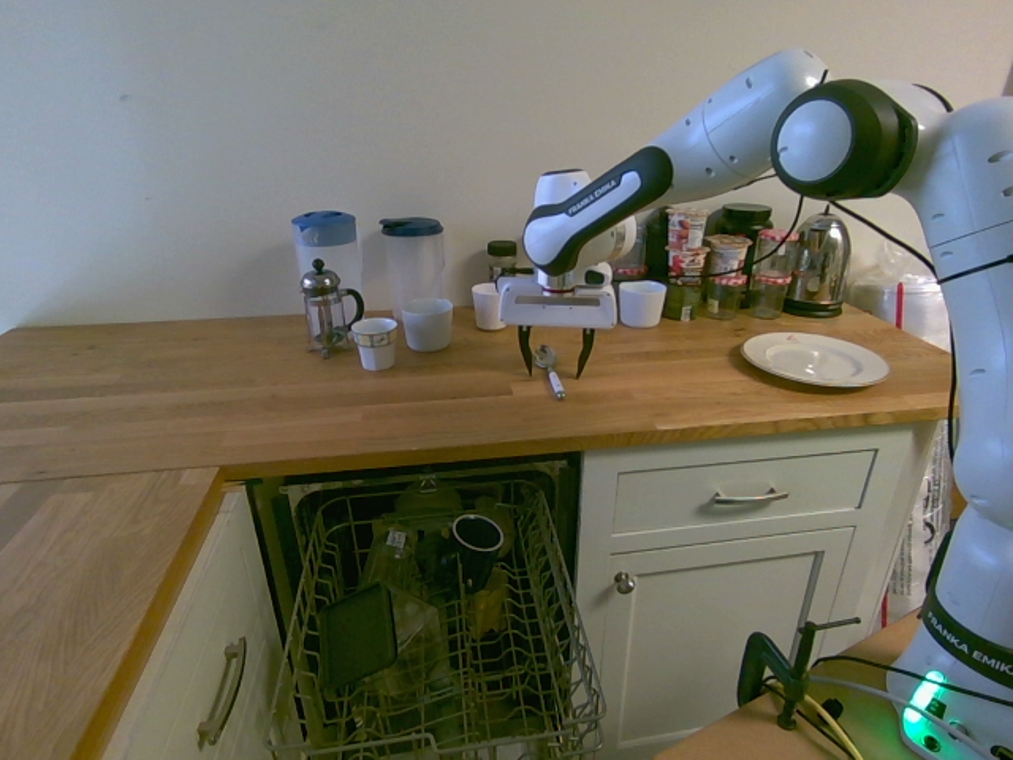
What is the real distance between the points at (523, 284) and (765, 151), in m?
0.453
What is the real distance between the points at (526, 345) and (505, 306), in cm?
8.2
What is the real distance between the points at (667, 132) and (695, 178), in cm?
6.7
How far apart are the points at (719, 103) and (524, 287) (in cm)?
43.7
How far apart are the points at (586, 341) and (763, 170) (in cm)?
43.4
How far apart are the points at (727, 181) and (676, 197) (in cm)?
5.9
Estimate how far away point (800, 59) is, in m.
0.637
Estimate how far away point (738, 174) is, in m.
0.721
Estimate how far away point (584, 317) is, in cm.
105.8
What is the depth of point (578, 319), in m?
1.061
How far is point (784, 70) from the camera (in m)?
0.637
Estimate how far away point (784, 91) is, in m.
0.637
